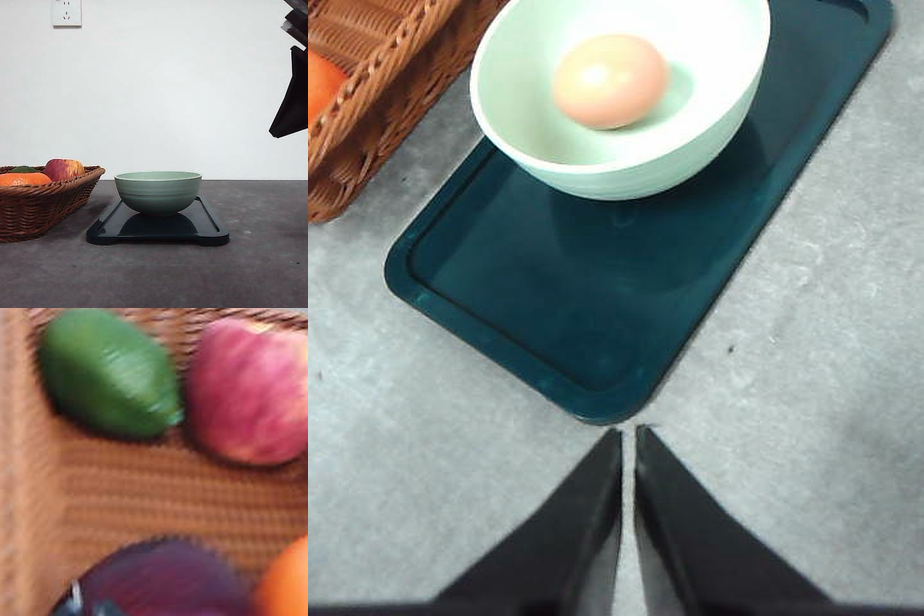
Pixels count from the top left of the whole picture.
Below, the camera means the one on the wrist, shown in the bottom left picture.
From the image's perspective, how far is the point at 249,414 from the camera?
347 millimetres

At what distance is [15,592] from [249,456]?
17.8cm

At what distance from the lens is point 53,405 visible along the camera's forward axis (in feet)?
1.245

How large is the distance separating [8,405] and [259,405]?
0.398 ft

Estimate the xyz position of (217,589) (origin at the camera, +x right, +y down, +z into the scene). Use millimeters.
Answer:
(19, 38, 223)

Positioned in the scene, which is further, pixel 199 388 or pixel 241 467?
pixel 241 467

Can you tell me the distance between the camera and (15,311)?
0.356m

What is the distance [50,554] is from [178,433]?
0.456 ft

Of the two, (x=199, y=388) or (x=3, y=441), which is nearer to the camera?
(x=3, y=441)

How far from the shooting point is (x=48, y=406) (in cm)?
37.5

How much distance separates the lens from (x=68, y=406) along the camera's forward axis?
1.213 feet

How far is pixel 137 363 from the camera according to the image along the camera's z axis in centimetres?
35.3

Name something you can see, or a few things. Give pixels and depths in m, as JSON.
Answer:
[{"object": "red-yellow apple", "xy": [259, 390], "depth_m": 0.343}, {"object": "green fruit", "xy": [111, 371], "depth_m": 0.350}, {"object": "wicker basket", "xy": [2, 547], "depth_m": 0.224}]

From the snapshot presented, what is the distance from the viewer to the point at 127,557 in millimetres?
228

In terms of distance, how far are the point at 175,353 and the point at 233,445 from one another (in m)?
0.077

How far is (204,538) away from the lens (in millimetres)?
333

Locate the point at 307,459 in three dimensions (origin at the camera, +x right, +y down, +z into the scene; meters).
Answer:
(0.080, -0.001, 0.392)
